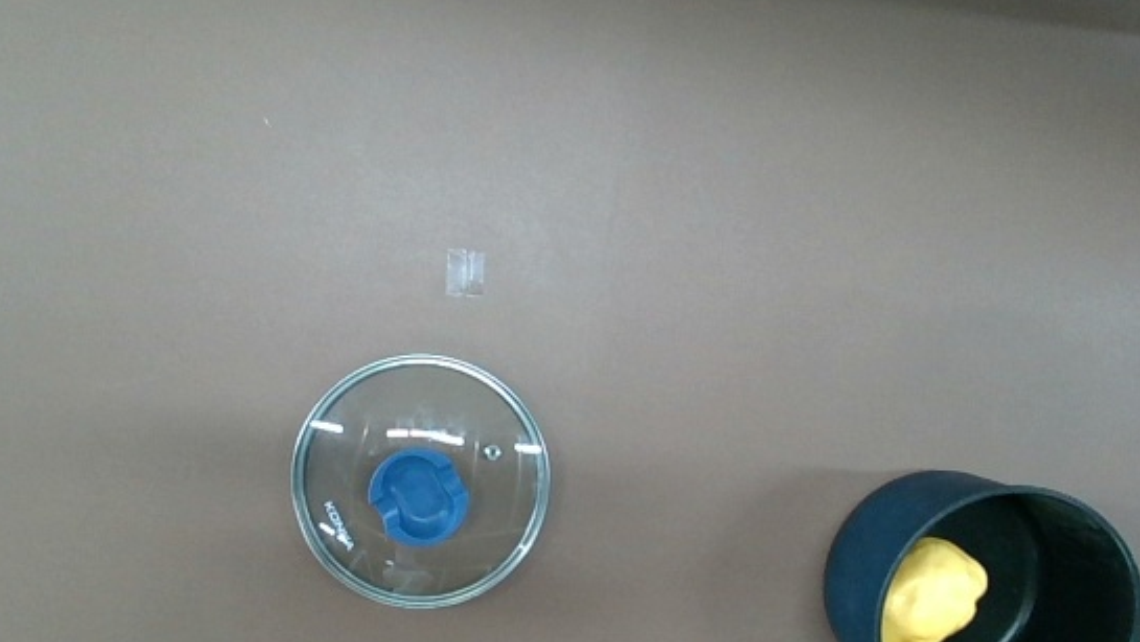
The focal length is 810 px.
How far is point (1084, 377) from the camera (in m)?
0.560
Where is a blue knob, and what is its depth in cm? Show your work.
Location: (417, 492)
Opposite edges: (396, 452), (443, 541)
Size in the image = sqrt((443 - 396)**2 + (541 - 452)**2) = 101 px
True size ~ 6.2 cm
Depth = focal length * true size / size in the image = 810 * 6.2 / 101 = 49.7 cm
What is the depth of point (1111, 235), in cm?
55.1
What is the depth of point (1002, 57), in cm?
53.7
